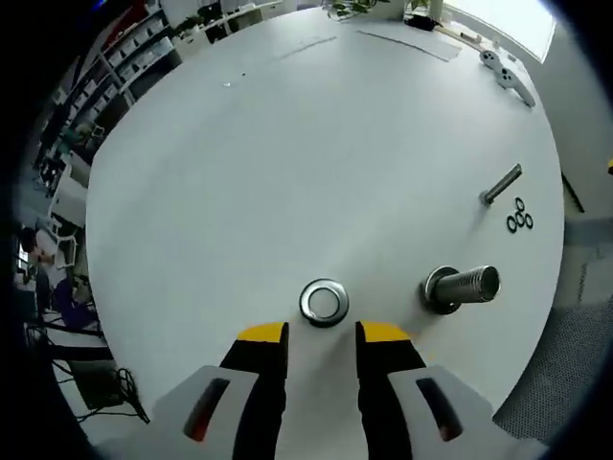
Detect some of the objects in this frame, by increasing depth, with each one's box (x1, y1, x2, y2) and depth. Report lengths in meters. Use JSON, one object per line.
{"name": "large metal bolt", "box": [421, 265, 501, 314], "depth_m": 0.108}
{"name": "metal washer", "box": [420, 265, 462, 315], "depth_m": 0.124}
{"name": "metal washer", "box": [299, 279, 349, 328], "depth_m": 0.146}

